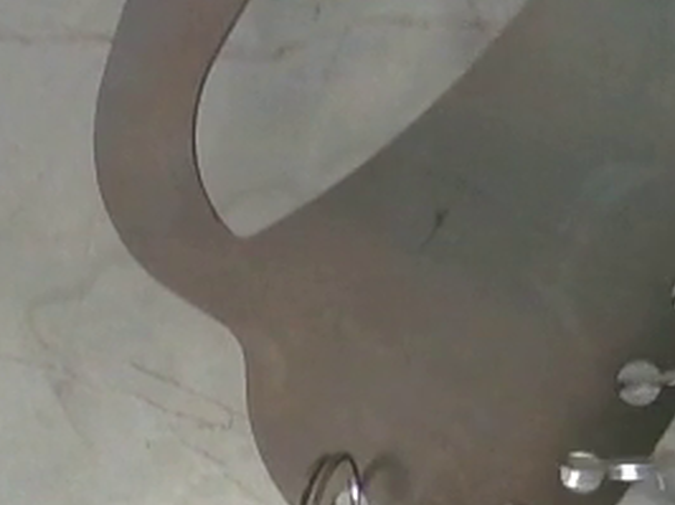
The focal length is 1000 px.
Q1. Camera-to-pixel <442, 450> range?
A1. Approximately 13.5 cm

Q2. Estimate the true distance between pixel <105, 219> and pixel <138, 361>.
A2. Approximately 2.2 cm

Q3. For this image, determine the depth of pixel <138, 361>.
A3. Approximately 15.1 cm

